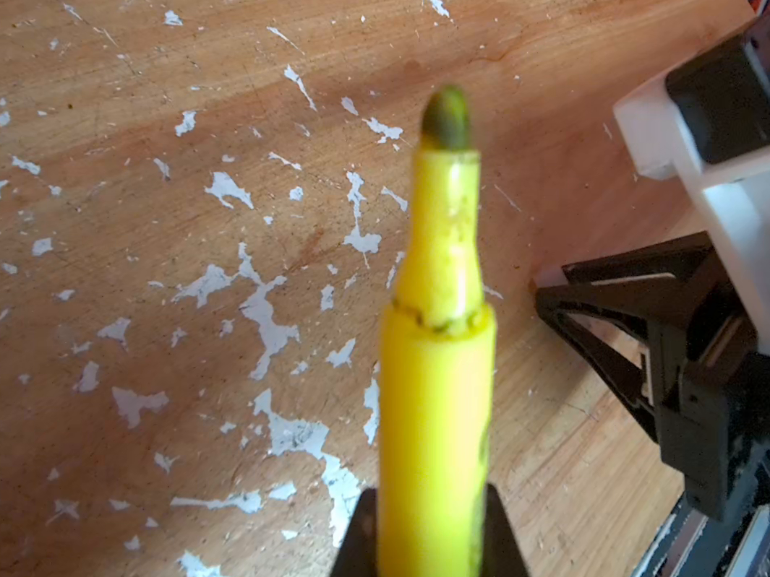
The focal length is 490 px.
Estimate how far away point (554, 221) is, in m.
0.276
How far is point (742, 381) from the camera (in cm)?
15.6
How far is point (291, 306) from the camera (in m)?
0.196
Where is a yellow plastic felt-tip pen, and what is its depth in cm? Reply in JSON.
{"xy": [437, 323], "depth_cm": 6.2}
